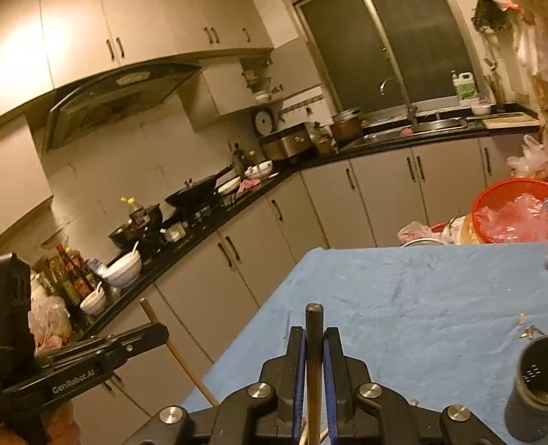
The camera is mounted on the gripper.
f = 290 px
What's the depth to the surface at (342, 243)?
1.88 m
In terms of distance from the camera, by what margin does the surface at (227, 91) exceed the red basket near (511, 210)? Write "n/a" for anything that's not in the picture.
1.18 m
